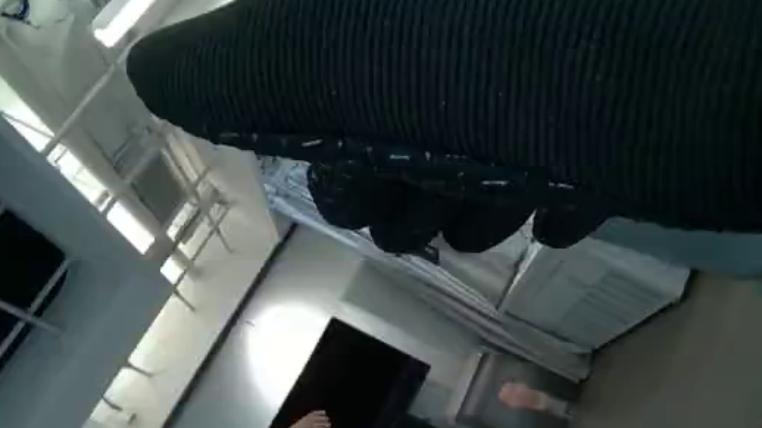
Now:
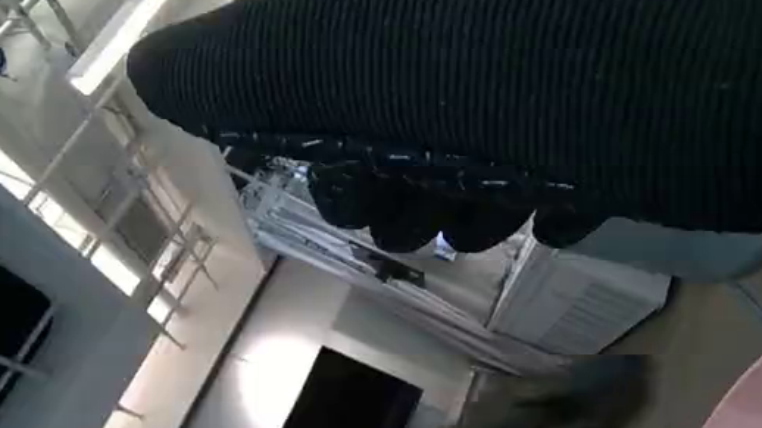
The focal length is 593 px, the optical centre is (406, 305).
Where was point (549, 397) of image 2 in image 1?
moved
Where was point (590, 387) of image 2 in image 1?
moved
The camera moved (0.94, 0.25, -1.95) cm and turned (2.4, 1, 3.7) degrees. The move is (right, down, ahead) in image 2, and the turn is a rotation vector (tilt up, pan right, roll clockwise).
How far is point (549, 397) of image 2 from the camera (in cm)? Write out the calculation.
Same point in image 1: it moved, so can't triangulate
Depth ≈ 21.1 cm
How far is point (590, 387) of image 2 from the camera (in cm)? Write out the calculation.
Same point in image 1: it moved, so can't triangulate
Depth ≈ 20.8 cm
